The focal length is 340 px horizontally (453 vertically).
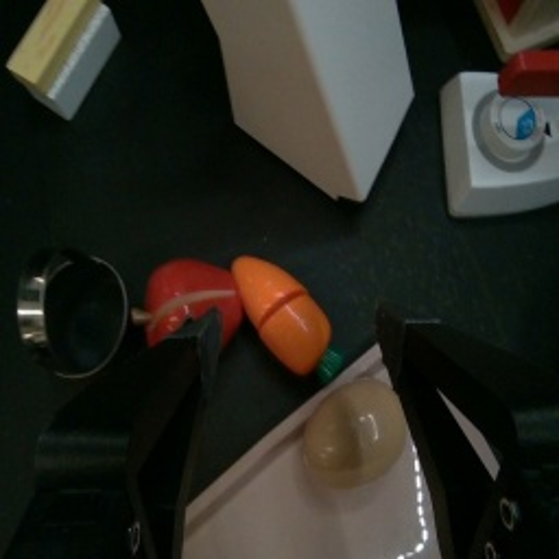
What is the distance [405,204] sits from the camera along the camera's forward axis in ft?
0.819

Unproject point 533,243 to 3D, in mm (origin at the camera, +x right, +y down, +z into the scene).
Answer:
(179, -18, 240)

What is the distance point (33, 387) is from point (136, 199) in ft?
0.379

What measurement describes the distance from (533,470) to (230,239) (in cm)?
20.0

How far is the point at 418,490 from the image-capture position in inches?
8.16

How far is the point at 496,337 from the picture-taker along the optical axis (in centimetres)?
22.6

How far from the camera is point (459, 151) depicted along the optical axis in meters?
0.231

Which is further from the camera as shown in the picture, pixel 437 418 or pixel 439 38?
pixel 439 38

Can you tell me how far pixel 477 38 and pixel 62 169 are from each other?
13.37 inches

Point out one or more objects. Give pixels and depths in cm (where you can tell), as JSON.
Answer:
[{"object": "red pepper", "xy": [195, 295], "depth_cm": 20.3}, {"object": "metal cup", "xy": [66, 306]}]

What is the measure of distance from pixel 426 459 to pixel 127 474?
8.8cm

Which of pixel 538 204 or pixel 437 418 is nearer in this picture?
pixel 437 418

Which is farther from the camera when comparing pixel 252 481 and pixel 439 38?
pixel 439 38

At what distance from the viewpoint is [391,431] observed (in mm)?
182

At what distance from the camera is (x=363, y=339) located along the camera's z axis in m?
0.226

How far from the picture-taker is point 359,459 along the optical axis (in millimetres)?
177

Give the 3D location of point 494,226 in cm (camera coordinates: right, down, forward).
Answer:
(15.3, -2.8, 24.3)

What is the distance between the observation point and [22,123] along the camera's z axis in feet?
0.875
